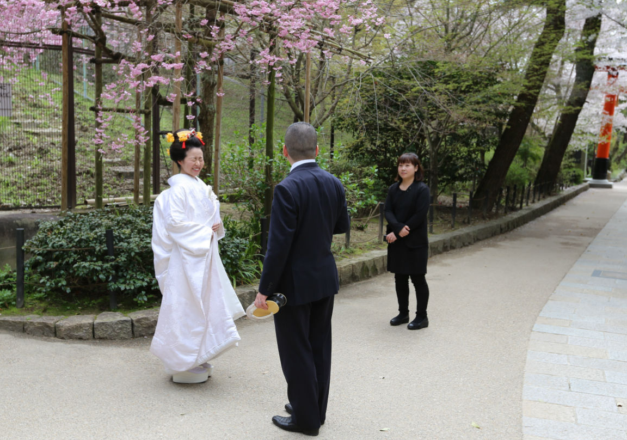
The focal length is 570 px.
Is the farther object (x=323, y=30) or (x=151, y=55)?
(x=323, y=30)

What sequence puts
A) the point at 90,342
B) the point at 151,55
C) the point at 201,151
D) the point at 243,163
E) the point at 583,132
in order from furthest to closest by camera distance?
the point at 583,132
the point at 243,163
the point at 151,55
the point at 90,342
the point at 201,151

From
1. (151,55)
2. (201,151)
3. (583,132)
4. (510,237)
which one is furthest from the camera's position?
(583,132)

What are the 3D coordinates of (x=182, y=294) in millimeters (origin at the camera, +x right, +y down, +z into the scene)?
(-925, 528, 4034)

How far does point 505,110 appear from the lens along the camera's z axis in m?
12.9

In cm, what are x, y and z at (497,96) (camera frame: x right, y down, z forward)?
(372, -250, 1150)

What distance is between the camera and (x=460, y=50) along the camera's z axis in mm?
11295

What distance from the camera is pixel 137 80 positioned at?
670 centimetres

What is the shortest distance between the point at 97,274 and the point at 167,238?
5.56 ft

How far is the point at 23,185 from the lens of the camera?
9086 mm

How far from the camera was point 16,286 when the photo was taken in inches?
215

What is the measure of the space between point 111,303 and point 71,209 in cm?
256

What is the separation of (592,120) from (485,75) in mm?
21674

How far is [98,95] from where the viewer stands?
7140 mm

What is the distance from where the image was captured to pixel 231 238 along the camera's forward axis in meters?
6.36

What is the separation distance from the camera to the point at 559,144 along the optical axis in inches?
736

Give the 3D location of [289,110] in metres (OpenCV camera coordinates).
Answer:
(-0.53, -2.39, 12.54)

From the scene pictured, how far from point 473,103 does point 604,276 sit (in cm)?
449

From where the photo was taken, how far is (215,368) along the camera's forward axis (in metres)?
4.55

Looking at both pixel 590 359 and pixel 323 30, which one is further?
pixel 323 30

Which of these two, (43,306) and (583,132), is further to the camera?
(583,132)

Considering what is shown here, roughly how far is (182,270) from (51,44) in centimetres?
592

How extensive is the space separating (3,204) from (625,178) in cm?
4114
